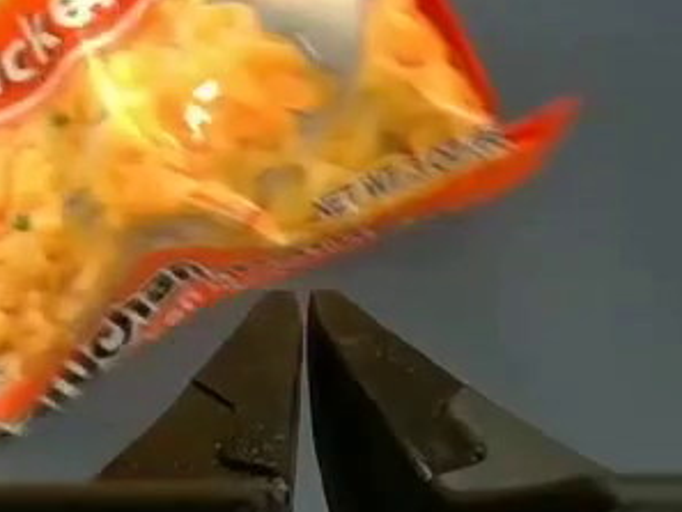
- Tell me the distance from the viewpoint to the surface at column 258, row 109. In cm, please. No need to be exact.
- 11 cm
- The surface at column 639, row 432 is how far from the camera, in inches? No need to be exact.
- 6 in
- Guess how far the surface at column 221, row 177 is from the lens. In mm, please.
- 115 mm
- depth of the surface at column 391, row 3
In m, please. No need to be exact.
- 0.11 m
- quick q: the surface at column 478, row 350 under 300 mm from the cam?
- Yes
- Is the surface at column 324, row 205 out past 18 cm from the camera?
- No
